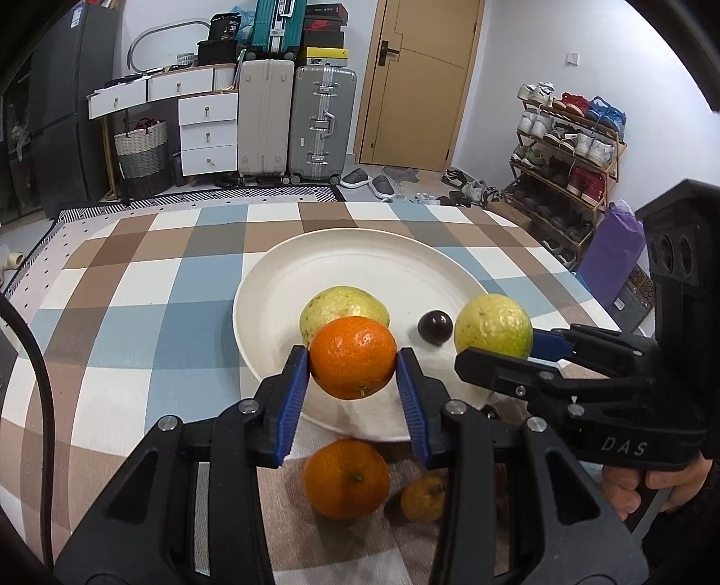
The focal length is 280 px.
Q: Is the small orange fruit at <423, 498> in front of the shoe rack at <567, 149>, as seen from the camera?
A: yes
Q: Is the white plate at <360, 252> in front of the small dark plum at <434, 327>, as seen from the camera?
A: no
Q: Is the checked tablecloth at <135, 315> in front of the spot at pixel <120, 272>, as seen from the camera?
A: yes
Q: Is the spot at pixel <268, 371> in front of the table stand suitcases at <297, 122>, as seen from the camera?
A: yes
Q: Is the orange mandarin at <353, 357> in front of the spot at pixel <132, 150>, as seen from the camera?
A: yes
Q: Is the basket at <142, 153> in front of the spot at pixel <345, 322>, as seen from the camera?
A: no
